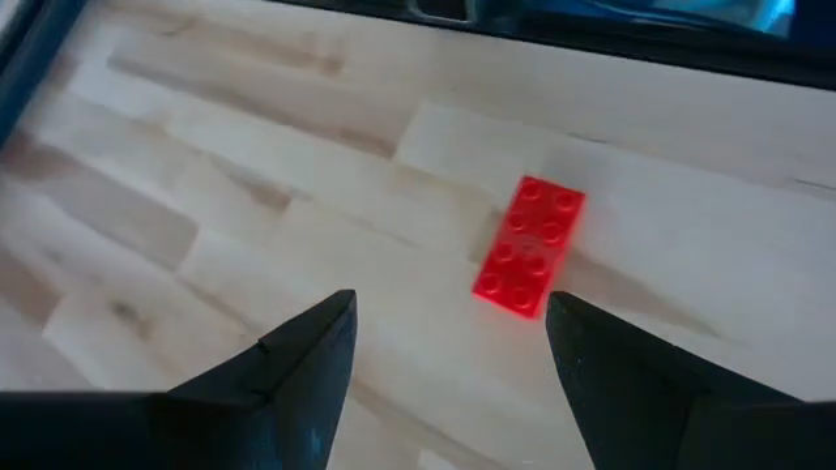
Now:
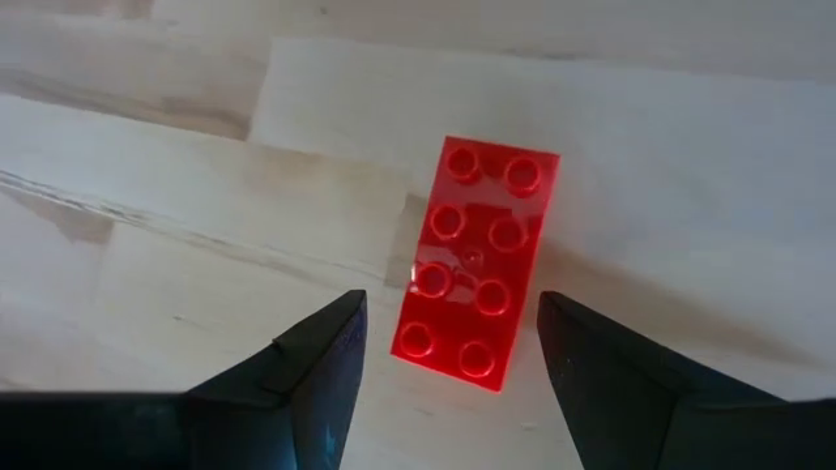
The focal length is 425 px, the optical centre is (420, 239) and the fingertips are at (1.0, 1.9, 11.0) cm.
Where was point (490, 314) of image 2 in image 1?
[535, 273]
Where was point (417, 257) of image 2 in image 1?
[494, 240]
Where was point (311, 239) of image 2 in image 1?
[424, 227]
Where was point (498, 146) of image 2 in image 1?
[552, 184]
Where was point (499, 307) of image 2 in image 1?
[541, 270]
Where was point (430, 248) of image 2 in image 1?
[504, 236]
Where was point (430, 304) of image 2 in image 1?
[500, 265]
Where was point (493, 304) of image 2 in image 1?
[537, 268]
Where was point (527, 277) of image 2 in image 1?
[558, 256]
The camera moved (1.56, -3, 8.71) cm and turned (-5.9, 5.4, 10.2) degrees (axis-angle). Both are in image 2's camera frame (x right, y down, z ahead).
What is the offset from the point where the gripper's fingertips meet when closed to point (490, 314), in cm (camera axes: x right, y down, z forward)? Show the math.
Match in image 1: (535, 273)
Lens distortion: small
With the camera's turn undone = (535, 273) rotated by (5.9, -5.4, -10.2) degrees = (493, 212)
Parallax in y = 212 - 314 = -102 px
Pixels from centre = 212 - 239 = -27 px
Depth = (focal length * move down - pixels from centre * move ahead) / parallax = (425 * (-3) - (-27) * 8.71) / (-102) = (-1275 - (-235.17)) / (-102) = -1039.83 / (-102) = 10.2 cm
Right of the camera = (x - centre x) * depth / focal length = (490 - 420) * 10.2 / 425 = 1.7 cm
Down from the camera = (y - centre y) * depth / focal length = (314 - 239) * 10.2 / 425 = 1.8 cm
Offset = (right, down, depth) - fingertips = (1.7, 1.8, 10.2) - (1.0, 1.9, 11.0) = (0.7, -0.1, -0.8) cm
Would the fingertips close on that exact spot? yes
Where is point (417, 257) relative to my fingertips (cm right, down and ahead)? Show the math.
Match in image 1: (494, 240)
Lens distortion: small
With the camera's turn undone = (494, 240) rotated by (5.9, -5.4, -10.2) degrees = (449, 187)
Parallax in y = 187 - 257 = -70 px
Pixels from centre = 187 - 239 = -52 px
Depth = (focal length * move down - pixels from centre * move ahead) / parallax = (425 * (-3) - (-52) * 8.71) / (-70) = (-1275 - (-452.92)) / (-70) = -822.08 / (-70) = 11.7 cm
Right of the camera = (x - centre x) * depth / focal length = (417 - 420) * 11.7 / 425 = -0.1 cm
Down from the camera = (y - centre y) * depth / focal length = (257 - 239) * 11.7 / 425 = 0.5 cm
Offset = (right, down, depth) - fingertips = (-0.1, 0.5, 11.7) - (1.0, 1.9, 11.0) = (-1.1, -1.4, 0.7) cm
Would the fingertips close on that exact spot? maybe
